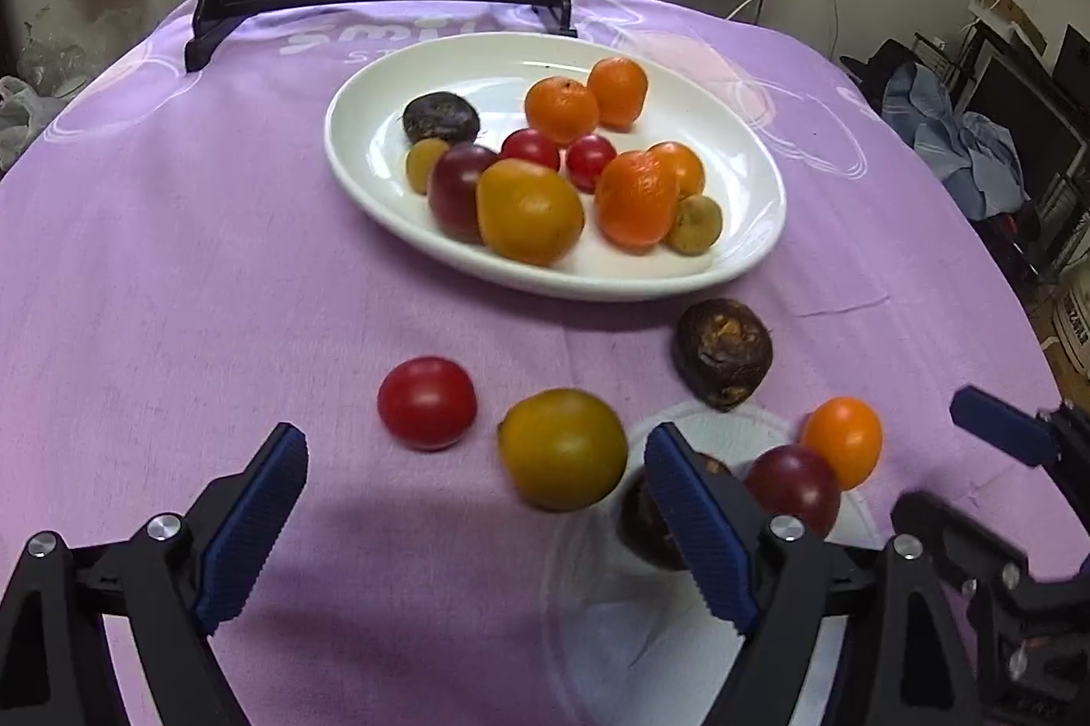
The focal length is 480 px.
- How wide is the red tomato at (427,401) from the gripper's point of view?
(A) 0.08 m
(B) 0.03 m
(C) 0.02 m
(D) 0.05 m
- B
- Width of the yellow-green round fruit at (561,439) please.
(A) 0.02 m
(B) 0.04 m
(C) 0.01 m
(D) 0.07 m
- B
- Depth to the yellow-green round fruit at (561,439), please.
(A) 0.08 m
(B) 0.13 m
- B
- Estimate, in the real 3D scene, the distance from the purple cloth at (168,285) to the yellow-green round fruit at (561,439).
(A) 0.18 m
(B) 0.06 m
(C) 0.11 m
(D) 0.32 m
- A
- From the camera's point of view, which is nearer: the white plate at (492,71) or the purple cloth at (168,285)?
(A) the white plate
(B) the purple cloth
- B
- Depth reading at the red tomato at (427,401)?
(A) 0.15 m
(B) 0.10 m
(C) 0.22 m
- A
